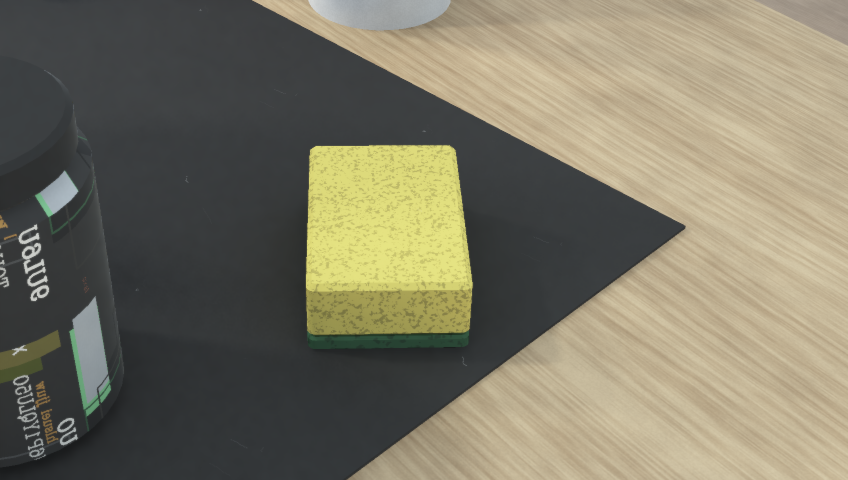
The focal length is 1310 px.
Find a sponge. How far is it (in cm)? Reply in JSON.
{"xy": [386, 249], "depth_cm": 47.1}
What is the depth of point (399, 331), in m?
0.47
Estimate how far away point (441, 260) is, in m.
0.47
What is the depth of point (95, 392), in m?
0.42
